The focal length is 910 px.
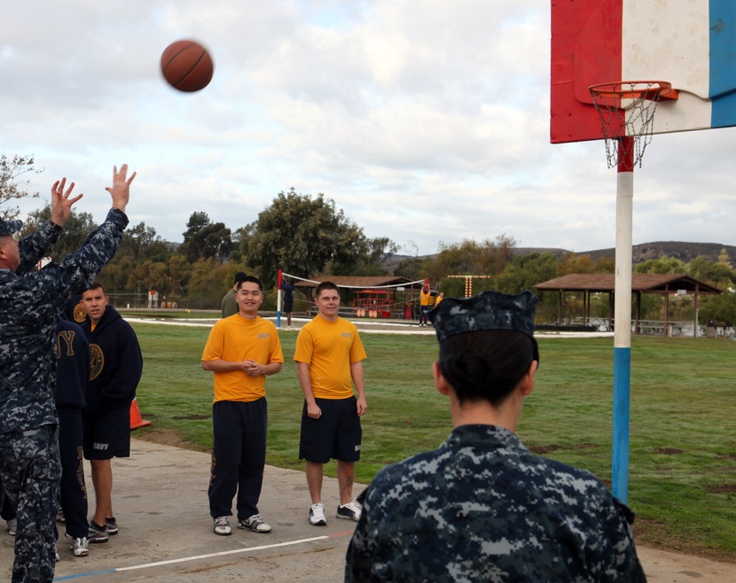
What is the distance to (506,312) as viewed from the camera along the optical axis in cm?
210

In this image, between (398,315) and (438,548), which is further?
(398,315)

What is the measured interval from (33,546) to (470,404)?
3144 millimetres

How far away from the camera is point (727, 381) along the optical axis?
2161cm

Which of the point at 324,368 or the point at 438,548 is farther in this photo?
the point at 324,368

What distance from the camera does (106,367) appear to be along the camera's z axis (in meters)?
6.98

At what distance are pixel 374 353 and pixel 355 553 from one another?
25926 mm

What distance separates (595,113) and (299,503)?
4205 millimetres

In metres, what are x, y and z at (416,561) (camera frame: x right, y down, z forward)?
(0.10, 0.59, 1.97)

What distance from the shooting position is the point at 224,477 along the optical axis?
714cm

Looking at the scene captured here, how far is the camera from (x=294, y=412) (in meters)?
14.9

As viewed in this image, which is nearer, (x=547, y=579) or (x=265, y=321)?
(x=547, y=579)

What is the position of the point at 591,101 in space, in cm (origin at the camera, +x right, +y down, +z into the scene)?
(177, -150, 720)

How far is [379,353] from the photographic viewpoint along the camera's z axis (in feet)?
93.0

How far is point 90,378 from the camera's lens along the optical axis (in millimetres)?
6920

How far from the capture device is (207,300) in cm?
7940

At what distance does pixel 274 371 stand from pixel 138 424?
19.8 ft

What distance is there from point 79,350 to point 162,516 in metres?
1.78

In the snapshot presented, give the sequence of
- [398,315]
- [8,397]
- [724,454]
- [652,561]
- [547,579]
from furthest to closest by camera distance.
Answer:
[398,315]
[724,454]
[652,561]
[8,397]
[547,579]

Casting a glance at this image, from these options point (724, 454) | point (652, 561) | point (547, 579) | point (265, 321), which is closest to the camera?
point (547, 579)

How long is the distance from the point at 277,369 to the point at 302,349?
394 millimetres

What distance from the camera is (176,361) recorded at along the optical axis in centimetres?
2433

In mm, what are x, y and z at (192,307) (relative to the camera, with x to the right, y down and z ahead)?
(-15286, 1358, 79328)
